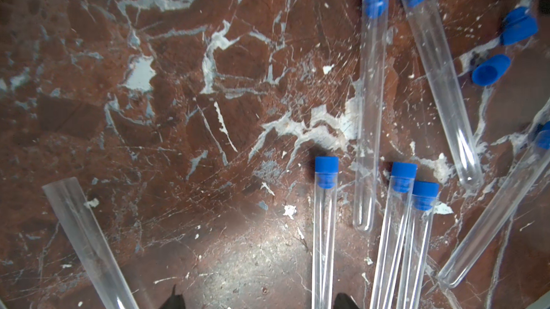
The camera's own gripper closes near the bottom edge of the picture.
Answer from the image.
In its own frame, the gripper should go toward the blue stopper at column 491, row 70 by seventeen centimetres to the right and nine centimetres up.
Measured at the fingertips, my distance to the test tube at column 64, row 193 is thirteen centimetres.
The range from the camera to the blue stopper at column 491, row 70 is sixteen centimetres.
